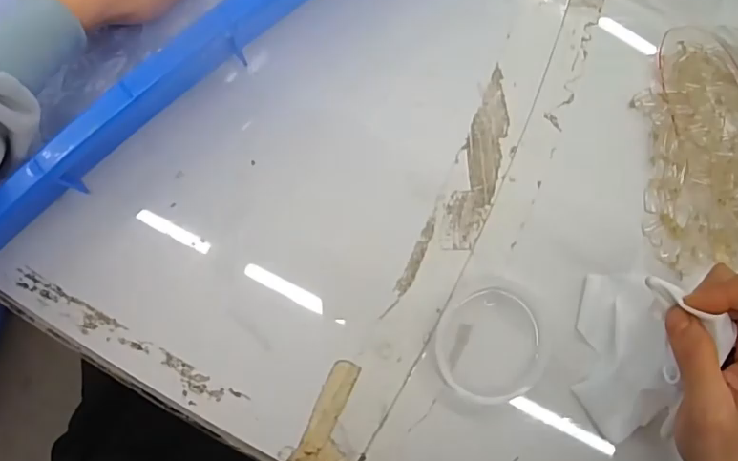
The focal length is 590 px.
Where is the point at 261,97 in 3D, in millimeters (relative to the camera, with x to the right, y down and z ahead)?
(-64, -82, 347)

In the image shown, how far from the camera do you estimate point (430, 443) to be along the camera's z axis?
13.00 inches

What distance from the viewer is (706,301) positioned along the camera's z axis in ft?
0.869

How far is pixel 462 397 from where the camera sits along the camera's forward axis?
333 mm

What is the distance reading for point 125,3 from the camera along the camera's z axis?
30.3cm

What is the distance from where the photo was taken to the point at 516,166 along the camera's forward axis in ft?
1.149

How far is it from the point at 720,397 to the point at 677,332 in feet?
0.137

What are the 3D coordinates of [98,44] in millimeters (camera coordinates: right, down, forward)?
(-169, -123, 335)

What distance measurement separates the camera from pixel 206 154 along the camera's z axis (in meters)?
0.341

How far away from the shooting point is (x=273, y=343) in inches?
12.92

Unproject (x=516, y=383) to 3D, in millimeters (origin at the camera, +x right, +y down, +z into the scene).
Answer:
(90, 88, 332)

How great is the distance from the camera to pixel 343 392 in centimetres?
33.0

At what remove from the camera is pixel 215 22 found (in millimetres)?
275

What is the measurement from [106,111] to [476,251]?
0.719 feet
